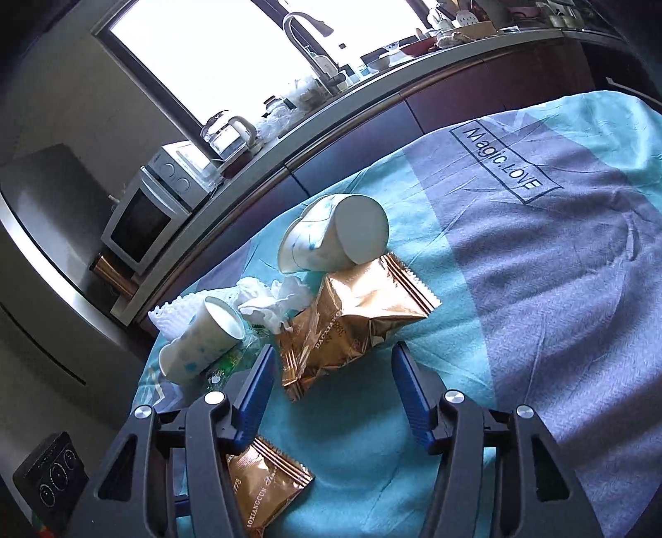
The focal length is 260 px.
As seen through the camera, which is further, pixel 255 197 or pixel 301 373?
pixel 255 197

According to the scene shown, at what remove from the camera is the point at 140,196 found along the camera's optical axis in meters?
0.621

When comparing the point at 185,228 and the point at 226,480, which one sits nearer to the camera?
the point at 226,480

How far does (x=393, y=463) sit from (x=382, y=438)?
0.59 inches

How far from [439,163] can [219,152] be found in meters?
0.971

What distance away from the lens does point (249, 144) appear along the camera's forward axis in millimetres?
784

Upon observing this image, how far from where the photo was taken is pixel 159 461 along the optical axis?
0.051 metres

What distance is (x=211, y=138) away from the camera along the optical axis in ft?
2.628

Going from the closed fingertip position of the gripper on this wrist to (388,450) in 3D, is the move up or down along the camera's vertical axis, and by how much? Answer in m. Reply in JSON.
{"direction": "down", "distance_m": 0.041}

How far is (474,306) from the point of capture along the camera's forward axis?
12.1cm

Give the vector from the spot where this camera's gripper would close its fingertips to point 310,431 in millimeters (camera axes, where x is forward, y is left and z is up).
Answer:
(4, 15, -49)

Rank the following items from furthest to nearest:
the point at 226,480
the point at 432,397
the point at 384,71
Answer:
the point at 384,71, the point at 432,397, the point at 226,480

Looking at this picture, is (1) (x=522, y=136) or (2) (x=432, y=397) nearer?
(2) (x=432, y=397)

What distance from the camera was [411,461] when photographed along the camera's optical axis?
0.091 m

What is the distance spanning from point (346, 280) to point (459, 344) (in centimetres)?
7.7

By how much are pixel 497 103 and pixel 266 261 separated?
0.797m

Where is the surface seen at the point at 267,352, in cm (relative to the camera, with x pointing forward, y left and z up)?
(11.4, 3.1, -3.1)

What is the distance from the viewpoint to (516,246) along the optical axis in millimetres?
122

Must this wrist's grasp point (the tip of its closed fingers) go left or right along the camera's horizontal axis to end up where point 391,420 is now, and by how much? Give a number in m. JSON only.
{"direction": "right", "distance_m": 0.028}

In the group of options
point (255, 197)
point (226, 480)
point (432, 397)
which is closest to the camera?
point (226, 480)

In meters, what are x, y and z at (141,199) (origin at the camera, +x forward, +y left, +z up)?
(0.630, 0.635, 0.290)

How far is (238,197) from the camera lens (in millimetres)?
556

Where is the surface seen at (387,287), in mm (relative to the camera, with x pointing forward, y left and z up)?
(135, -29, 0)

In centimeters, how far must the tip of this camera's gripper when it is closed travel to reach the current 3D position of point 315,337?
1.6

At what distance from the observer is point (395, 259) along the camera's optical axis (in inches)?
5.91

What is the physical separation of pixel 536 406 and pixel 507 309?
53mm

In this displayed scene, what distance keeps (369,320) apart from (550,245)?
117mm
